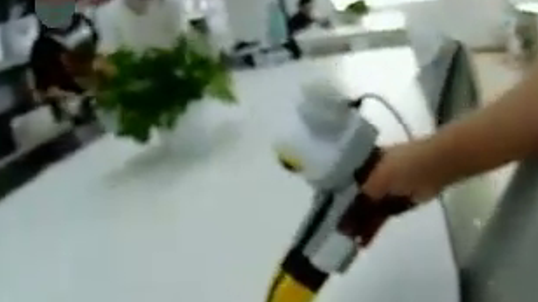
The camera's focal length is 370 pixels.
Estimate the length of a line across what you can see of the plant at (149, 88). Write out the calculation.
Actual size ≈ 30.8 cm
Opposite edges: (104, 109), (217, 58)
Apparent size = sqrt((217 - 104)^2 + (109 - 58)^2) = 124 px
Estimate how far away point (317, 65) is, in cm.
175.6
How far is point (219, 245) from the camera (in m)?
0.531
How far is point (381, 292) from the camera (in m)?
0.370
